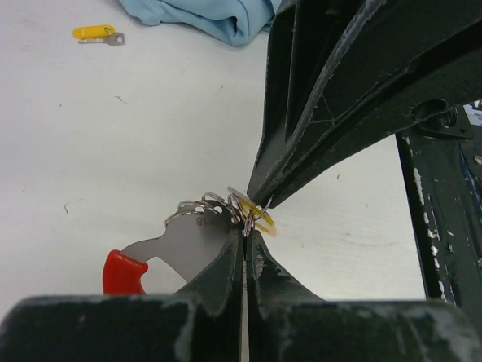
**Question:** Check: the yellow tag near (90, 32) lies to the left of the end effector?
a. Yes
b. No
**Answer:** a. Yes

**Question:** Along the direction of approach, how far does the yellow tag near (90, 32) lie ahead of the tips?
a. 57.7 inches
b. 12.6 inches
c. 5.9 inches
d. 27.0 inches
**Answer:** b. 12.6 inches

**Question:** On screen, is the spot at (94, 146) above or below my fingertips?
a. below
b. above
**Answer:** b. above

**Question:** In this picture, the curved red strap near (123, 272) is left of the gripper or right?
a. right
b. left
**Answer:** b. left

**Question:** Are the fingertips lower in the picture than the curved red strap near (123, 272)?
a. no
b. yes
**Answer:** a. no

